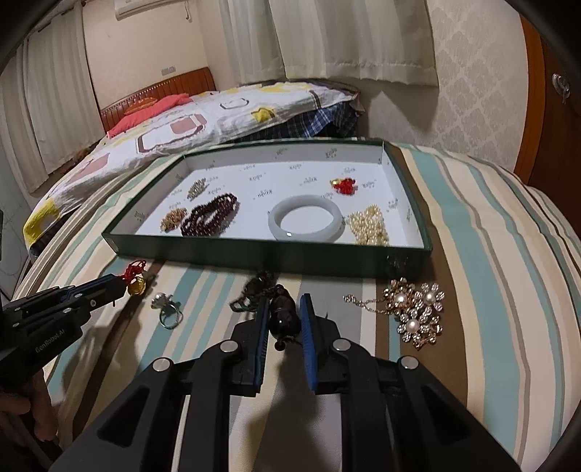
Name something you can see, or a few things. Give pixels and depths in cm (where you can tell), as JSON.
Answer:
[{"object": "carved dark pendant", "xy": [281, 318], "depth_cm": 10.9}, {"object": "white floor", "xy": [254, 212], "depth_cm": 23.8}, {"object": "pale jade bangle", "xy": [306, 222]}, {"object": "small red charm", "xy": [344, 186], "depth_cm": 23.8}, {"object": "striped bedcover", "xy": [483, 261]}, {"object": "small silvery brooch", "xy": [196, 189], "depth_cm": 29.3}]

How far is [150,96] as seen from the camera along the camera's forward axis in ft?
5.694

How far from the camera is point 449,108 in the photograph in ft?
1.600

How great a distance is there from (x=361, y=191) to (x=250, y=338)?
0.705 ft

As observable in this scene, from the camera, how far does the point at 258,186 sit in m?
0.279

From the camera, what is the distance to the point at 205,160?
0.343m

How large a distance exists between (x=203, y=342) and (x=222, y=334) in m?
0.016

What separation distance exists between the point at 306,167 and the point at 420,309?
242 millimetres

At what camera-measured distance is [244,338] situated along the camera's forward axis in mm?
83

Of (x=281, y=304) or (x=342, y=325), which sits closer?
(x=281, y=304)

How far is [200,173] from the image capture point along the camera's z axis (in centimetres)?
34.4

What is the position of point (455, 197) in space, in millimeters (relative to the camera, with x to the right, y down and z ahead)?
(219, -66, 216)

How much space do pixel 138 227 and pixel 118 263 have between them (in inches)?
2.56

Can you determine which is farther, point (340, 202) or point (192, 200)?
point (192, 200)

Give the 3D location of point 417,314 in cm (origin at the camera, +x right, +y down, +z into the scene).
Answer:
(8.6, 4.2, 12.0)

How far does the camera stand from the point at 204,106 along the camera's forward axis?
0.779 m

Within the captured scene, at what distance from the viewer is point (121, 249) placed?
21.1cm

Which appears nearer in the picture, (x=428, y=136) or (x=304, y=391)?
(x=304, y=391)
